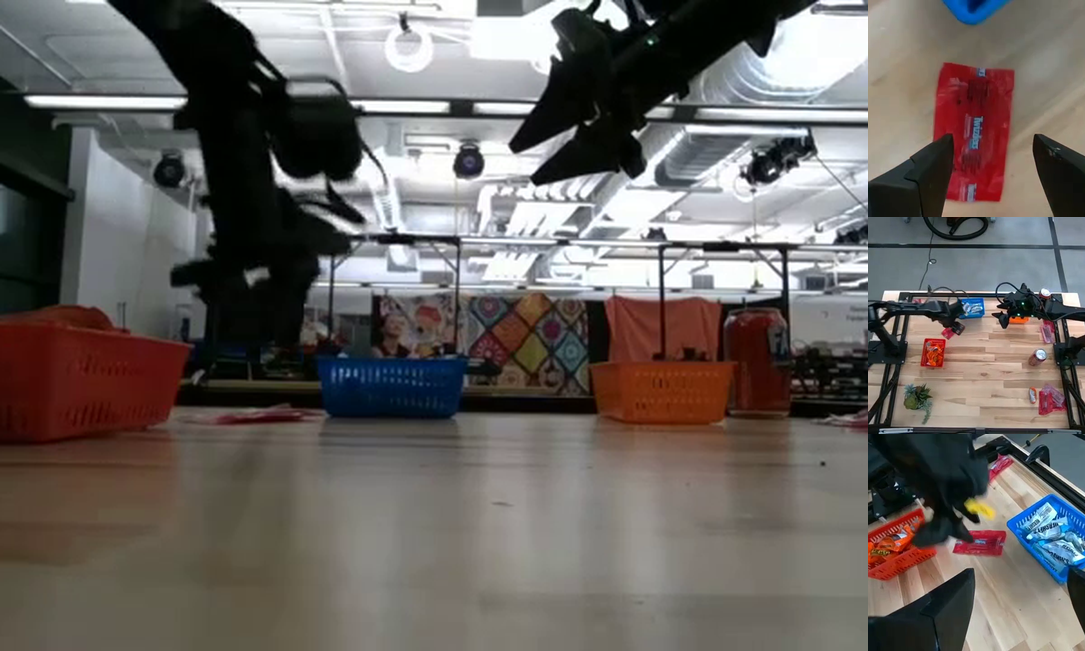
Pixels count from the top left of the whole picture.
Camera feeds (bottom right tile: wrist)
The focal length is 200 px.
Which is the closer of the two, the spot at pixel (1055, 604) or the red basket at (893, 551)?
spot at pixel (1055, 604)

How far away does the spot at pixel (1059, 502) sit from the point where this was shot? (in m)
0.354

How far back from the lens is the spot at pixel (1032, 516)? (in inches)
14.3

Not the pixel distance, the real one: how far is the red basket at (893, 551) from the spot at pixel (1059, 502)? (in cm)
34.6

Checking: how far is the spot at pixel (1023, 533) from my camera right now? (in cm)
36.8

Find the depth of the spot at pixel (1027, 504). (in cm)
45.2

